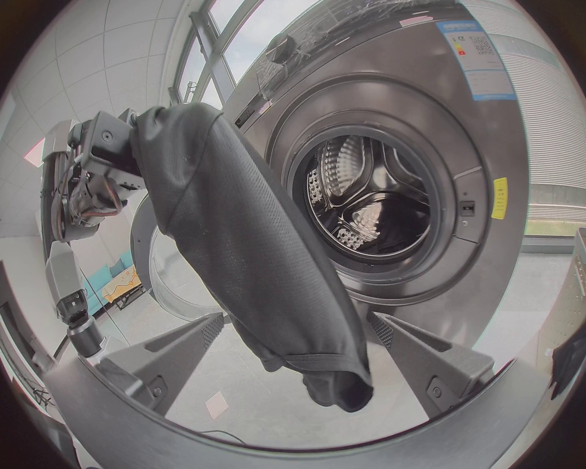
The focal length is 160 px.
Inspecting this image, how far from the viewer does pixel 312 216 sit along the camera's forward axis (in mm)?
429

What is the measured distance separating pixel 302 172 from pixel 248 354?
71.0 centimetres

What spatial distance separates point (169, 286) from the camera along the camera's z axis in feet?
1.153

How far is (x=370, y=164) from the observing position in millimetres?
448

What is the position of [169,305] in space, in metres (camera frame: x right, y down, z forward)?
(-0.322, 0.185, 0.325)

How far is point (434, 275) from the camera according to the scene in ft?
0.714

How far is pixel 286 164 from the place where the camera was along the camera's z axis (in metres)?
0.327

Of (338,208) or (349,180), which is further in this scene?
(338,208)

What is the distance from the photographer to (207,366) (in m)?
0.528

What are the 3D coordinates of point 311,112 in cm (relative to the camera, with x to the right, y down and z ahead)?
(3.1, -20.7, 23.0)

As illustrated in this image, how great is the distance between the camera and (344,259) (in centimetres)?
39.4

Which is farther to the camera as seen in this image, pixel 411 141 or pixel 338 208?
pixel 338 208

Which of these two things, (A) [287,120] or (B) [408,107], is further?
(A) [287,120]

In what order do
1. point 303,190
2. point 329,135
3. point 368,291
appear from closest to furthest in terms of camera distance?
point 329,135
point 368,291
point 303,190

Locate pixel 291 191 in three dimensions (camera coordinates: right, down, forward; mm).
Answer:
(-4, -96, 351)

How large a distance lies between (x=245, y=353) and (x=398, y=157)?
913mm

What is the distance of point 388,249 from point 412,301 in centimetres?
16.0

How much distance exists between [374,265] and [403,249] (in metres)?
0.077

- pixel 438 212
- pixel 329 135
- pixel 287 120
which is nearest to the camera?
pixel 438 212

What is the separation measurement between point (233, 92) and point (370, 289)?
582mm

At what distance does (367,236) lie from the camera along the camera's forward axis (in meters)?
0.566

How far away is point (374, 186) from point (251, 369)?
0.810 metres

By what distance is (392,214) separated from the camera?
49.8 centimetres
